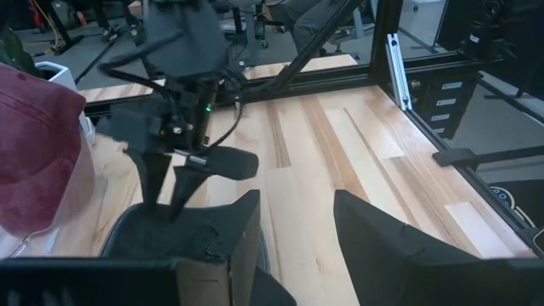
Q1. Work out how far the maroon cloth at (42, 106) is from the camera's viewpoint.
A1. 331 millimeters

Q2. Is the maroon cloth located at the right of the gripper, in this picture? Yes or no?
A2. no

